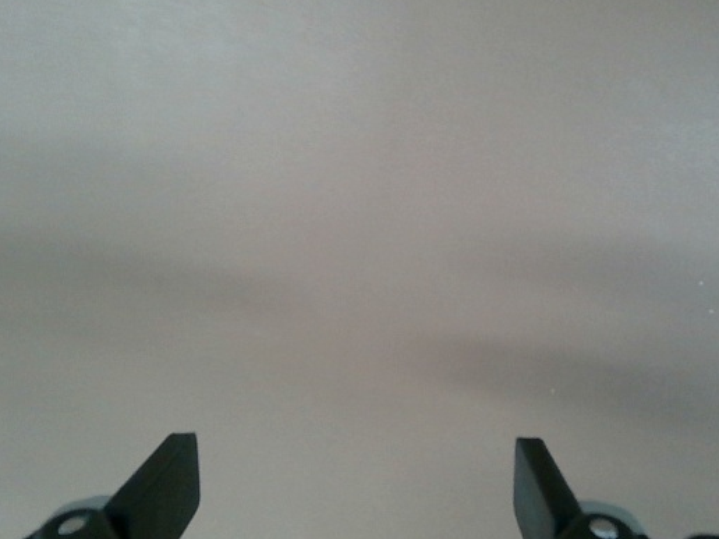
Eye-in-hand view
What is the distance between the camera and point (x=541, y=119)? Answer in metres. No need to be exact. around 0.36 metres
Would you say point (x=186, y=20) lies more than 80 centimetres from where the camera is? no
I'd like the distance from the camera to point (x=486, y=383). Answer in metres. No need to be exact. around 0.41 metres
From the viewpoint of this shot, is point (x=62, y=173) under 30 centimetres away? no
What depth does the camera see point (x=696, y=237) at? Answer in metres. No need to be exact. around 0.36 metres
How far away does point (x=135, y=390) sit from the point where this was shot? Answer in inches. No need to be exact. around 18 inches
